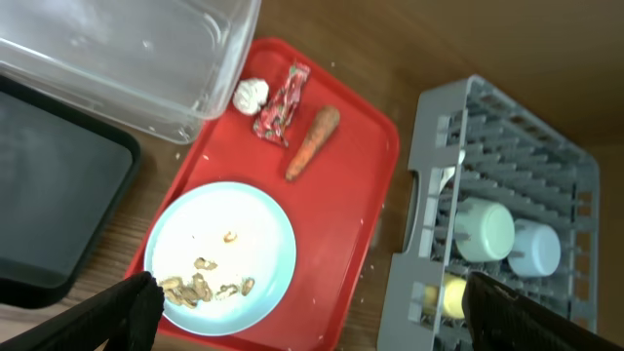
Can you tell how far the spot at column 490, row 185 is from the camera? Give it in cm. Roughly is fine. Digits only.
56

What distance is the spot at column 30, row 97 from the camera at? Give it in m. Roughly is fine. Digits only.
0.32

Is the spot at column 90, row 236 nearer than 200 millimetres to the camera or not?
no

